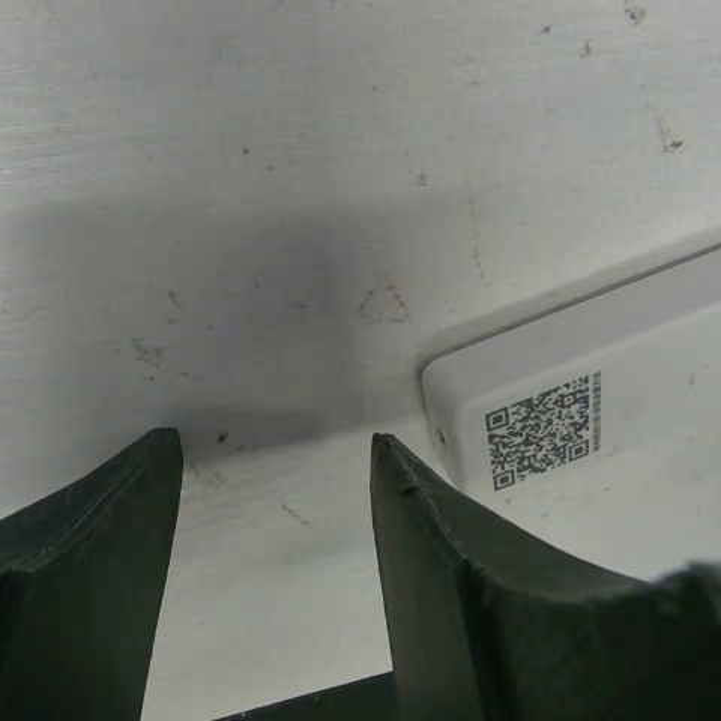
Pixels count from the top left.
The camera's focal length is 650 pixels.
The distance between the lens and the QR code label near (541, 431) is 15.0 centimetres.
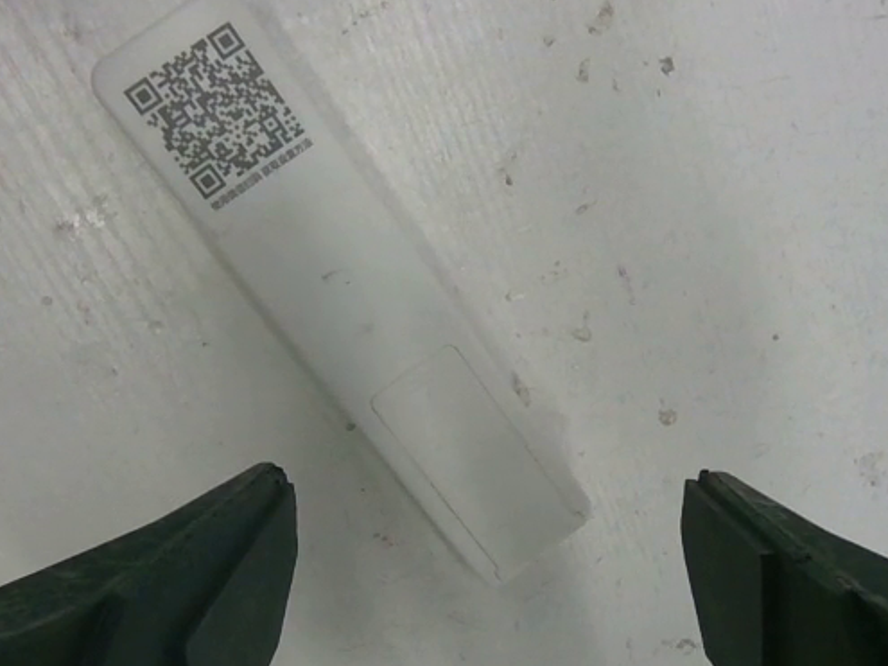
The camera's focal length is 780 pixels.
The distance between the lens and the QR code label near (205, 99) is 15.6 centimetres.
